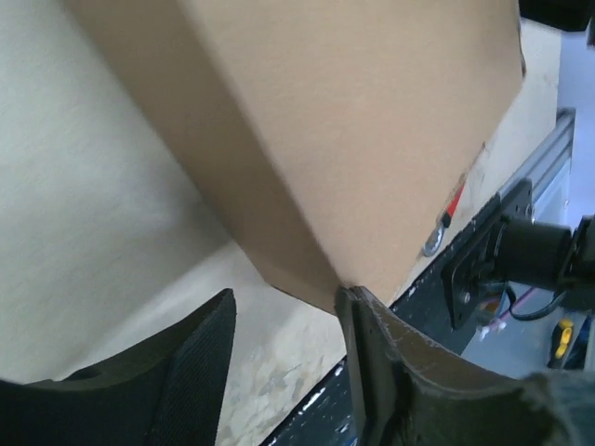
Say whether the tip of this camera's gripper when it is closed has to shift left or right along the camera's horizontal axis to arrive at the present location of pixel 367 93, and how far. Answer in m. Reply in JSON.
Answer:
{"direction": "right", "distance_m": 0.024}

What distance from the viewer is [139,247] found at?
150 millimetres

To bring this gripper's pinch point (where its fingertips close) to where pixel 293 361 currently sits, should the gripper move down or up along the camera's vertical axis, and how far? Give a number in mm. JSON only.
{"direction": "down", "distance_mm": 52}

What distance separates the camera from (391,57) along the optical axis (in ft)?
0.451

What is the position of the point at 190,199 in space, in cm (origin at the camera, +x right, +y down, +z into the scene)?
(-4.3, -0.9, 16.1)

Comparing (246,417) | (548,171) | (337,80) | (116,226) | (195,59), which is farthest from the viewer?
(548,171)

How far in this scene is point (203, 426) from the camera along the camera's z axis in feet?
0.301

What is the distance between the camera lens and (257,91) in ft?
0.344

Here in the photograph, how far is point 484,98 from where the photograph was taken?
0.193 metres

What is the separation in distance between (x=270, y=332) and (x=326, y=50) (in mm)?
141

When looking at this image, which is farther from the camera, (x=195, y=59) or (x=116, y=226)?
(x=116, y=226)

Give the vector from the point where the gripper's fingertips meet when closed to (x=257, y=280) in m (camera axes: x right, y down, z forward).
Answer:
(-0.019, 0.002, 0.045)

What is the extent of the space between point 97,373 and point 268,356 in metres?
0.142

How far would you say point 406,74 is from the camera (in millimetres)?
145

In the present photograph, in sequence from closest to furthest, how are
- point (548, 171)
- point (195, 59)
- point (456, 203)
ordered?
point (195, 59), point (456, 203), point (548, 171)

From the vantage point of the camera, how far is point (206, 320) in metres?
0.107

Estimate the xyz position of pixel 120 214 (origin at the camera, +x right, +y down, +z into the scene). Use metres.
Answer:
(-0.062, -0.003, 0.143)

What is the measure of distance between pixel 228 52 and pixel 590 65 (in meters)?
0.596

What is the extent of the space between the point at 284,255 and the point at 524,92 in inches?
15.08

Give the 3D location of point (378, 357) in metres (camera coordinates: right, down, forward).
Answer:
(0.017, 0.029, 0.084)

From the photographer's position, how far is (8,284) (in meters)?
0.124

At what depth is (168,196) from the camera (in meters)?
0.155

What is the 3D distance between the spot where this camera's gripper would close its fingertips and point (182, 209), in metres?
0.055

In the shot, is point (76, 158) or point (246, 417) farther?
point (246, 417)

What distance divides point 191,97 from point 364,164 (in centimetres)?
6.0

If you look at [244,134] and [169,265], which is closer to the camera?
[244,134]
